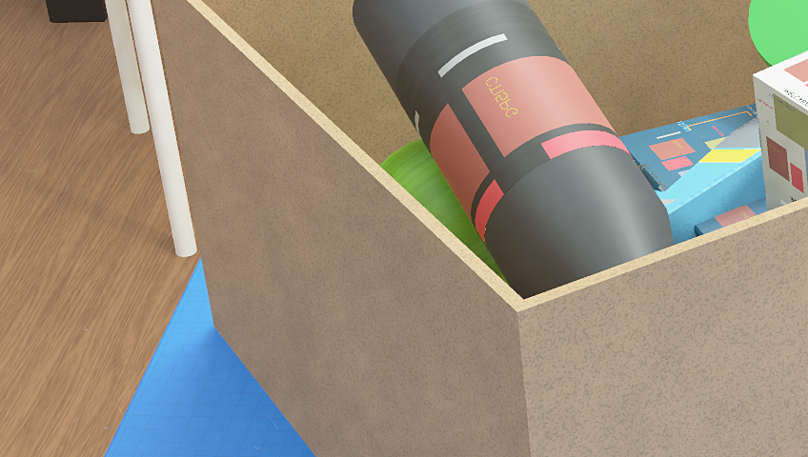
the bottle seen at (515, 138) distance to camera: 68.9 centimeters
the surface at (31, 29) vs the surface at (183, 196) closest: The surface at (183, 196)
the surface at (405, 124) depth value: 85.8 centimeters
